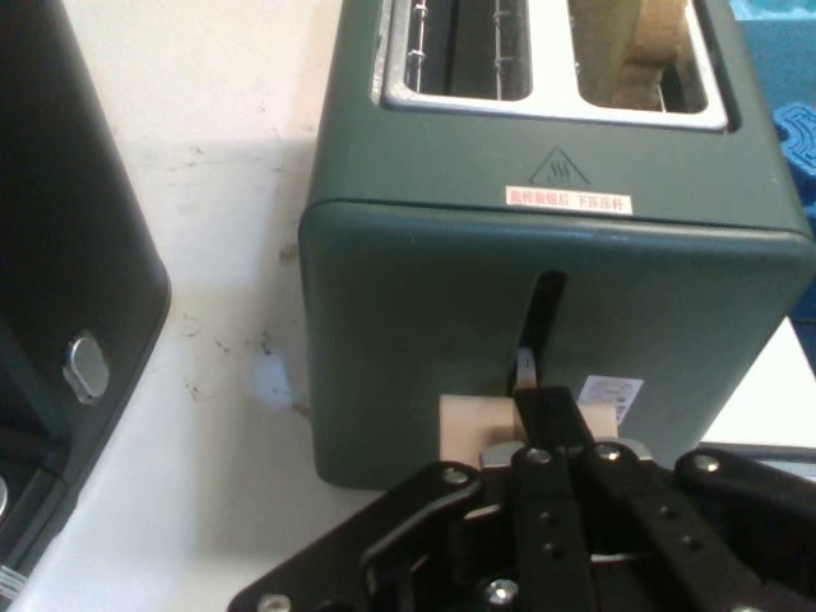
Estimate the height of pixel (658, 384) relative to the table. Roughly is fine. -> 0.10 meters
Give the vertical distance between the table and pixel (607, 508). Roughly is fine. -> 0.17 meters
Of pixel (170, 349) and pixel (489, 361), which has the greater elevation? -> pixel (489, 361)
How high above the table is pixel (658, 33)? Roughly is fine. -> 0.16 meters
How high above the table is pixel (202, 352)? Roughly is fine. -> 0.00 meters
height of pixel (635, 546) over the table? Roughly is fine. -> 0.17 meters
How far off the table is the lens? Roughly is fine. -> 0.29 meters
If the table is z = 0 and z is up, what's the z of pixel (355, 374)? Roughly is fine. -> 0.09 meters
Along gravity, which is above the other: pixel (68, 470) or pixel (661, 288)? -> pixel (661, 288)
